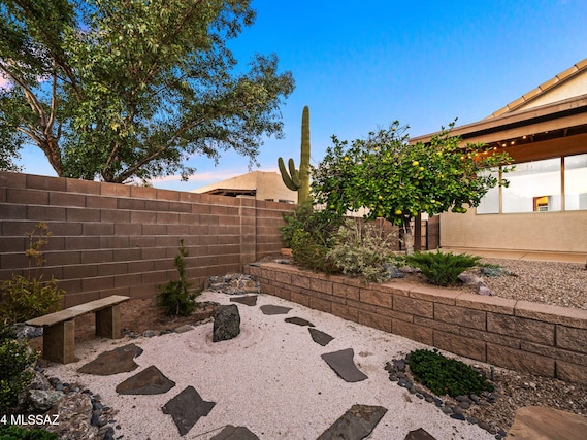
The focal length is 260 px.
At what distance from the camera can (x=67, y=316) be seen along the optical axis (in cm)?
231

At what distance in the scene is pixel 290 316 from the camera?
356 cm

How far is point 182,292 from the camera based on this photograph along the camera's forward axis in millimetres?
3944

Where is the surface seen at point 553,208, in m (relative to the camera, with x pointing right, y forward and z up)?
(5.92, 5.68, 0.26)

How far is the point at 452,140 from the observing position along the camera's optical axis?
3.99 metres

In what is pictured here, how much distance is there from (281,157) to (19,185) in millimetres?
8762

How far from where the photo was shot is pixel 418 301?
2.79m

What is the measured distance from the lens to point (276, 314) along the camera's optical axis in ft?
11.9

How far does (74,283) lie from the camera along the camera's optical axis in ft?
11.0

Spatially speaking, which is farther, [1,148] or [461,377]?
[1,148]

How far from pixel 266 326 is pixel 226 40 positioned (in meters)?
7.71

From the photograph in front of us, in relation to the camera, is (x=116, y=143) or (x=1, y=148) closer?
(x=116, y=143)

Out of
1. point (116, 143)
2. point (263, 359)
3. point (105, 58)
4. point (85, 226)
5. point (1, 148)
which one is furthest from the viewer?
point (1, 148)

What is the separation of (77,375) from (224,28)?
333 inches

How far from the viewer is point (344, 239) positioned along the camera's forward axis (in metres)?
4.65

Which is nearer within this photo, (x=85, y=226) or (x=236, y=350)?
(x=236, y=350)

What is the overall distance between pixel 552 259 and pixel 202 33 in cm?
815

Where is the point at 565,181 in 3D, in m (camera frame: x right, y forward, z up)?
(6.06, 5.54, 0.85)

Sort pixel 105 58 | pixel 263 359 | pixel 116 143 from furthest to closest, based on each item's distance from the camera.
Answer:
1. pixel 116 143
2. pixel 105 58
3. pixel 263 359

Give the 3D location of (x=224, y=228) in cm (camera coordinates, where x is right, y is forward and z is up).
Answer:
(-135, 507, -16)

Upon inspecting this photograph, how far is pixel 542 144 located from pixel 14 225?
953 cm

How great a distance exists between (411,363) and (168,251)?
376cm

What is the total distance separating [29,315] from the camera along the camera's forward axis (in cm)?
270
